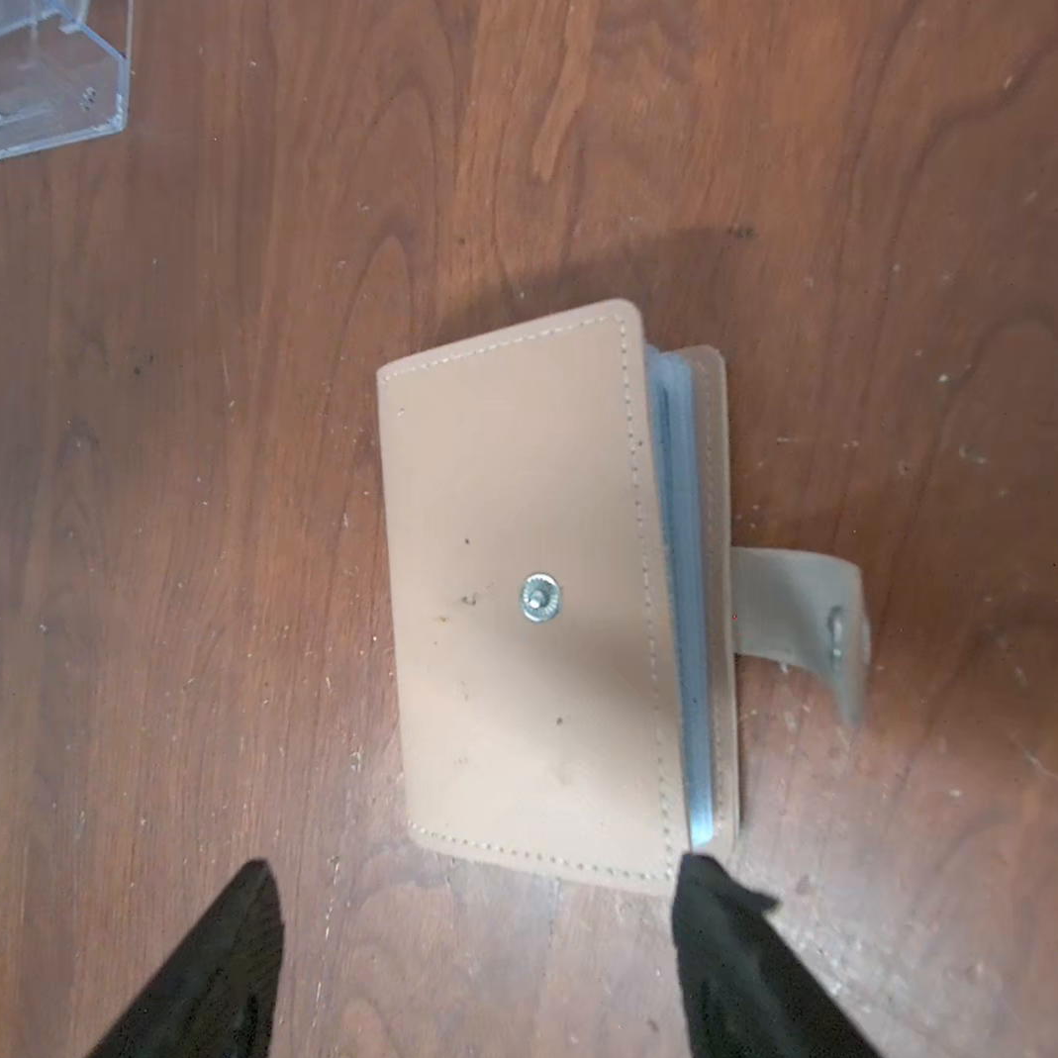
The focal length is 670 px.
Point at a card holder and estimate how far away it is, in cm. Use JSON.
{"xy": [523, 512], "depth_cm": 13.0}
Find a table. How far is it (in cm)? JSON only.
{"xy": [80, 555], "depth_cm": 25.8}
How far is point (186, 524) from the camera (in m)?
0.23
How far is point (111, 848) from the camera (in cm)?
25.5
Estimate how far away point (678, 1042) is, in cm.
15.4
